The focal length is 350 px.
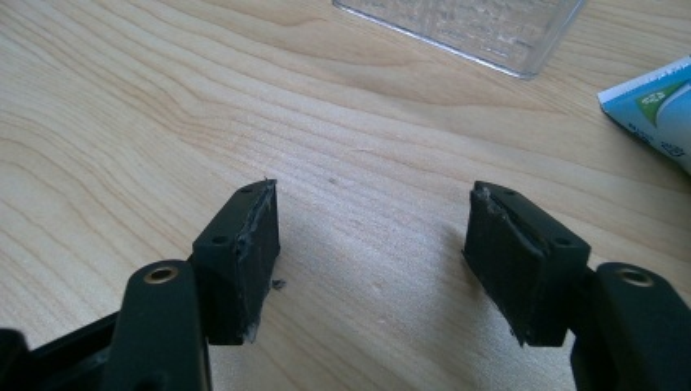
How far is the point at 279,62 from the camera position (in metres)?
0.146

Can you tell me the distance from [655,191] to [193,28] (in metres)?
0.191

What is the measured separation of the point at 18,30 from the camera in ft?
0.518

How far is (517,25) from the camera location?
12.9 cm

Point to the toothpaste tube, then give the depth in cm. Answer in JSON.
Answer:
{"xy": [659, 114], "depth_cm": 11.2}

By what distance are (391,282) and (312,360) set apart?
3.0cm

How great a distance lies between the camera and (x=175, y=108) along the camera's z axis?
0.134 metres

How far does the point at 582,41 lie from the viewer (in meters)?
0.154

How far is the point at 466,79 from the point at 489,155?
0.038m

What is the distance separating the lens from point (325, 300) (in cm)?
9.9

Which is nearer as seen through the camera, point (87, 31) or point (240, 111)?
point (240, 111)

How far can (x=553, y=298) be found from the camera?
2.66 inches

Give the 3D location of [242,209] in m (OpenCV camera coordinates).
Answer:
(-0.023, 0.003, 0.079)

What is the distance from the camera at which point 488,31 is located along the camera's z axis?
0.447 feet

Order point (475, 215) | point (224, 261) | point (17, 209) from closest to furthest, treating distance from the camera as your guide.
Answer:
point (224, 261), point (475, 215), point (17, 209)

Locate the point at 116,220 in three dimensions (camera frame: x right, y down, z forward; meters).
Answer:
(-0.072, 0.008, 0.111)

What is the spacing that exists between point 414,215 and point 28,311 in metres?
0.114

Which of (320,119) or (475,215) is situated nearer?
(475,215)
